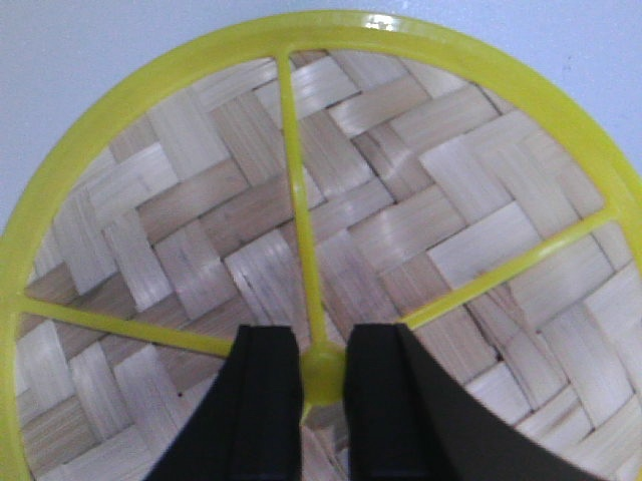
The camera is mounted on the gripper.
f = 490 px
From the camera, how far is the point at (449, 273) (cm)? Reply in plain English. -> Close to 13.8 cm.
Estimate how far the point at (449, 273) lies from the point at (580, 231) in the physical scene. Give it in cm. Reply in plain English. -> 4.1 cm or so.
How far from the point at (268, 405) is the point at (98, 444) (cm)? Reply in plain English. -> The distance is about 6.9 cm.
